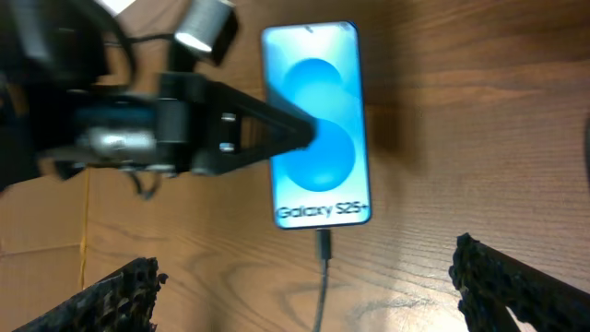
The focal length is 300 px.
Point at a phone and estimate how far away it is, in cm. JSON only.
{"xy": [310, 51], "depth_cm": 23.5}
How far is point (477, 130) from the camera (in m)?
0.26
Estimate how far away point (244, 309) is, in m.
0.42
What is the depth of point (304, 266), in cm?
36.1
